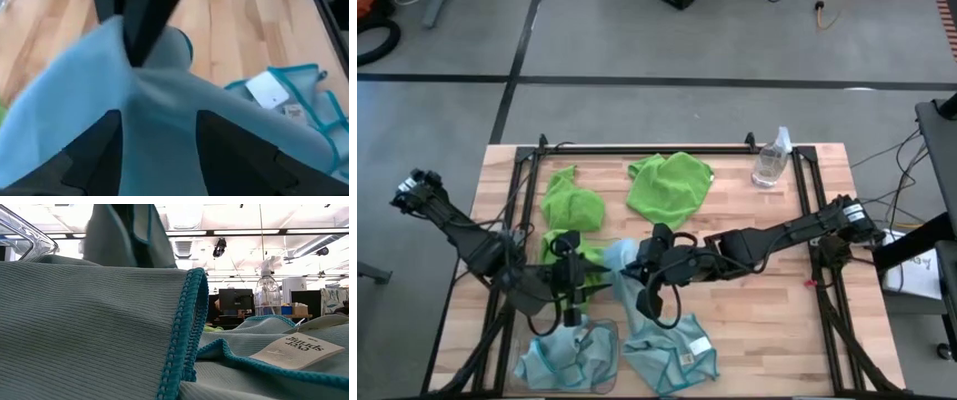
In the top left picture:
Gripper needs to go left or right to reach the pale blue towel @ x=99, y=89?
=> left
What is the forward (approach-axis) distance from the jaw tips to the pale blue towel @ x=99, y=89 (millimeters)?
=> 13 millimeters
